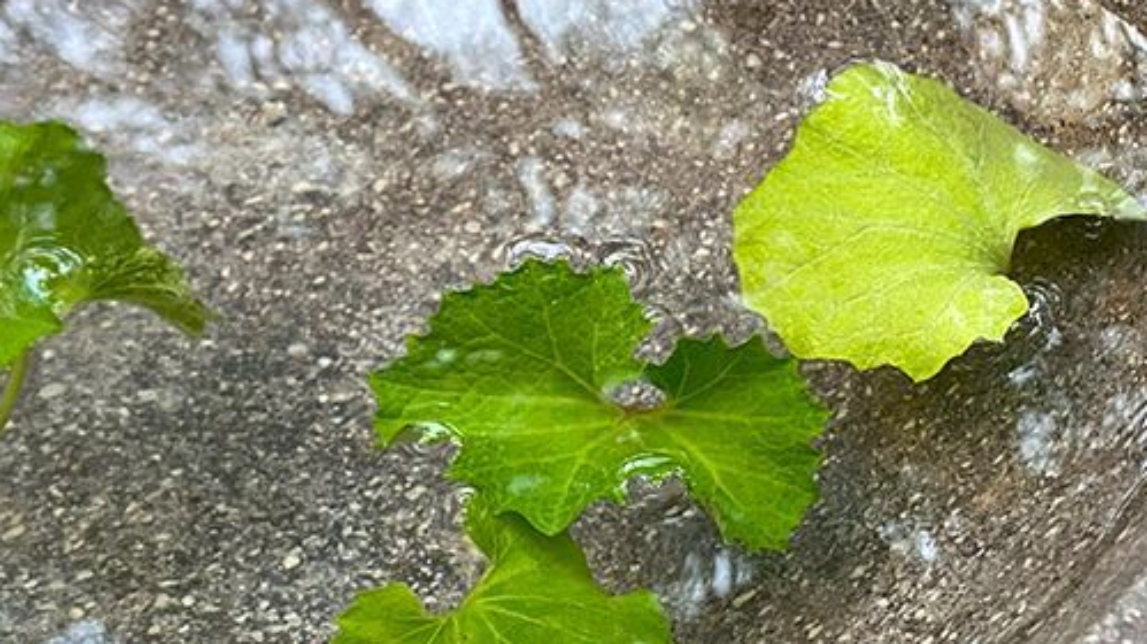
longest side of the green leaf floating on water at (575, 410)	9.3 centimetres.
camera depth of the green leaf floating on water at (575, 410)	69.9 centimetres.
